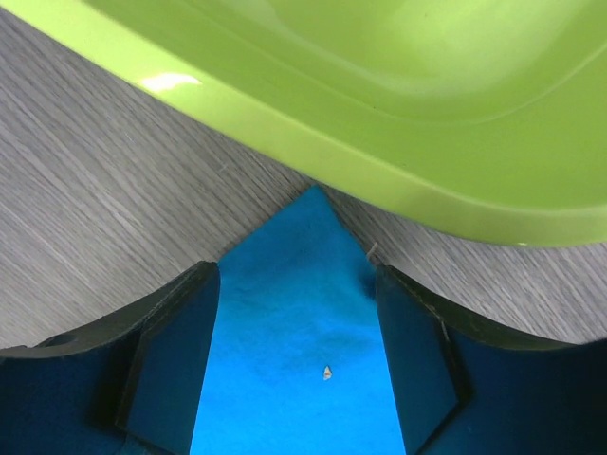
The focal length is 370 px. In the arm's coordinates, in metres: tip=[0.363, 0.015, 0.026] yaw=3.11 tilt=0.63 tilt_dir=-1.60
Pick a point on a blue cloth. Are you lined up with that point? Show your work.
Blue cloth: at (298, 313)
Where the gripper would land, going straight down: (296, 266)
Error right in the picture ≈ 0.002 m
Error up in the picture ≈ -0.022 m
Picture right, in the arm's axes = (cos(yaw), sin(yaw)) = (cos(3.11), sin(3.11)) = (-1.000, 0.032)
Picture up, in the arm's axes = (-sin(yaw), cos(yaw)) = (-0.032, -1.000)
Move = error right × picture right + error up × picture up = 0.002 × (-1.000, 0.032) + (-0.022) × (-0.032, -1.000) = (-0.001, 0.022) m
Goal = tip + move = (0.363, 0.015) + (-0.001, 0.022) = (0.362, 0.037) m
Distance to move = √((-0.001)² + 0.022²) = 0.022 m
Lined up (within 0.02 m)? 0.022 ≥ 0.02, so no
